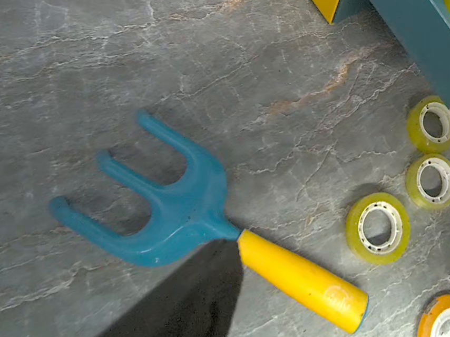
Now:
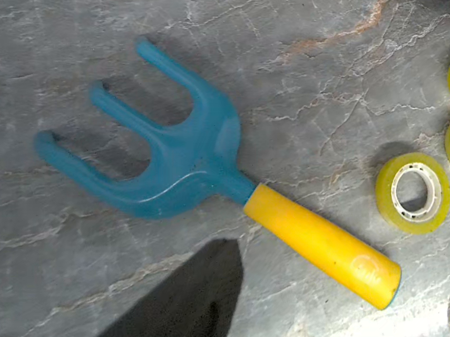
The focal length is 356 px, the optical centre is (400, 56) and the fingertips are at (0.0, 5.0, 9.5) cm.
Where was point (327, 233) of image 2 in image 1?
[303, 268]
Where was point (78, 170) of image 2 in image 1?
[89, 228]
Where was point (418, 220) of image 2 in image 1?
[382, 253]
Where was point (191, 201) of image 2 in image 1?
[185, 249]
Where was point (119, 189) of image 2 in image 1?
[124, 242]
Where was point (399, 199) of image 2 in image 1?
[366, 235]
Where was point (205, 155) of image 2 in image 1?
[197, 207]
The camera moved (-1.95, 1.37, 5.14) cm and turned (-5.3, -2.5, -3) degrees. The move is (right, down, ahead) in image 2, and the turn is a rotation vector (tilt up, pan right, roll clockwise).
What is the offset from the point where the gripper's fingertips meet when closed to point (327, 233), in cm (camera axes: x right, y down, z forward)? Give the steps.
Match in image 1: (303, 268)
Lens distortion: small, but non-square pixels can throw off triangulation
Estimated depth ≈ 21.0 cm
Right of the camera ≈ -4.3 cm
Down from the camera ≈ 9.8 cm
From the fingertips = (right, down, depth) − fingertips = (-4.3, 9.8, 21.0) − (0.0, 5.0, 9.5) = (-4.3, 4.8, 11.5) cm
Between the fingers? no
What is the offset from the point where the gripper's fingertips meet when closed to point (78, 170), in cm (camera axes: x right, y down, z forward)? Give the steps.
Match in image 1: (89, 228)
Lens distortion: small
Corrected for the turn = (89, 228) rotated by (5.3, 2.5, 3) degrees = (119, 169)
Shift in x = 119 − 78 = 41 px
Pixels from centre = 119 − 400 = -281 px
Depth = (focal length × move right − pixels from centre × move ahead) / shift = (356 × (-1.95) − (-281) × 5.14) / 41 = (-694.2 − (-1444.34)) / 41 = 750.14 / 41 = 18.3 cm
Right of the camera ≈ -16.6 cm
Down from the camera ≈ 5.5 cm
From the fingertips = (right, down, depth) − fingertips = (-16.6, 5.5, 18.3) − (0.0, 5.0, 9.5) = (-16.6, 0.5, 8.8) cm
Between the fingers? no
